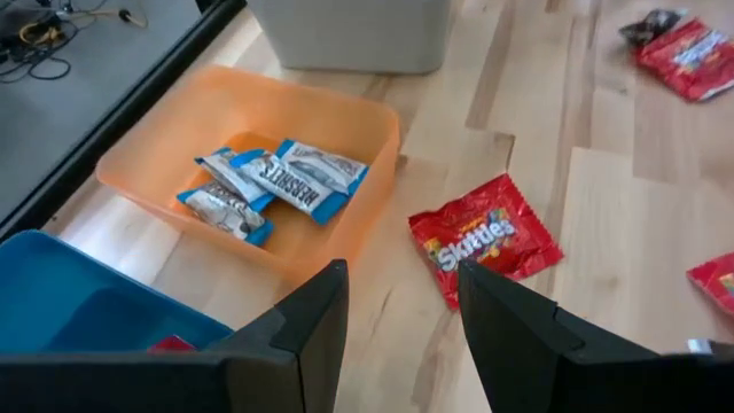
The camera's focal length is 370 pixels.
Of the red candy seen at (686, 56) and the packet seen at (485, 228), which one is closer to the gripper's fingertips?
the packet
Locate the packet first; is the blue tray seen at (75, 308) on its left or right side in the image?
left
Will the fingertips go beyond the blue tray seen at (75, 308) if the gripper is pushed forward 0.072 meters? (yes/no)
no
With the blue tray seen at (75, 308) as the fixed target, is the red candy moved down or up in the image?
down
